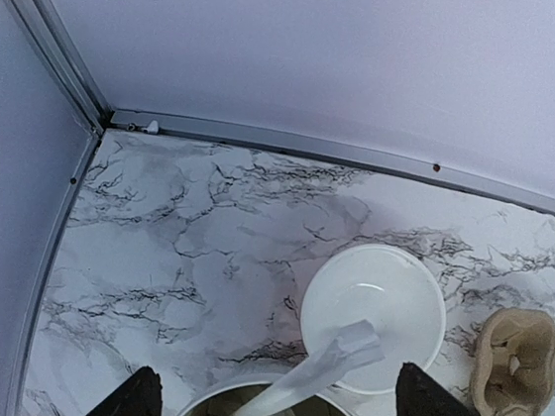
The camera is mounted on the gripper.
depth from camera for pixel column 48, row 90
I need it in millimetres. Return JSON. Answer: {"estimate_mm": 306}
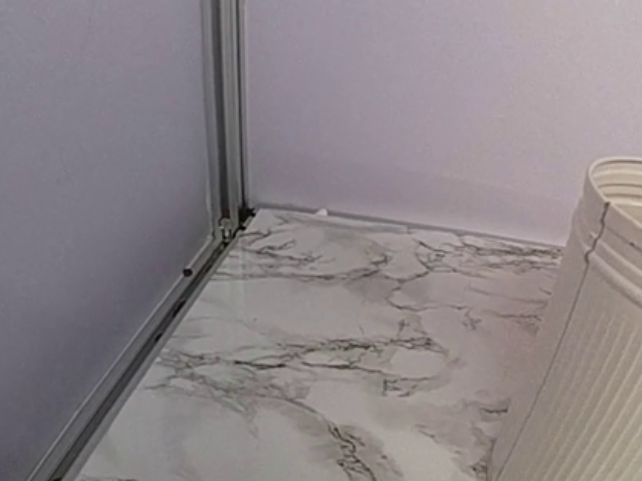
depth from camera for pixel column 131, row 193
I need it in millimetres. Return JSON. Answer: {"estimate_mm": 356}
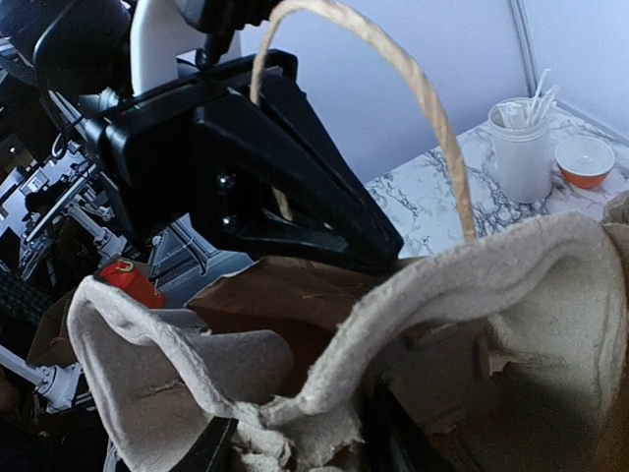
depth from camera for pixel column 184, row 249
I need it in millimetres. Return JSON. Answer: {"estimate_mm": 1029}
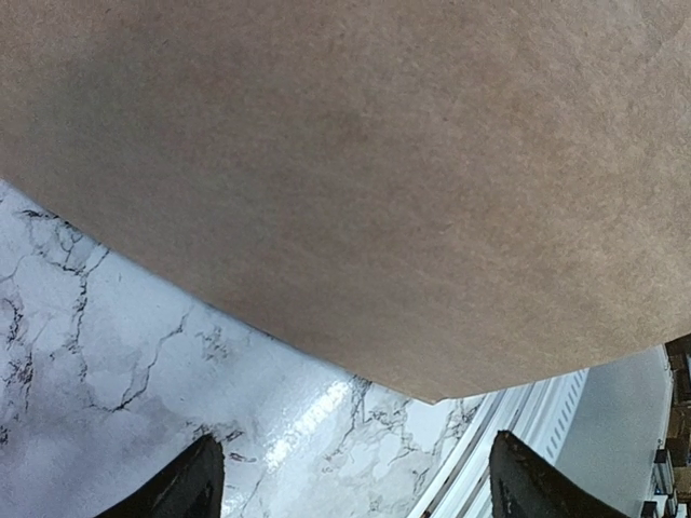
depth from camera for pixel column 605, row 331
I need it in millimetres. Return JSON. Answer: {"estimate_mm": 81}
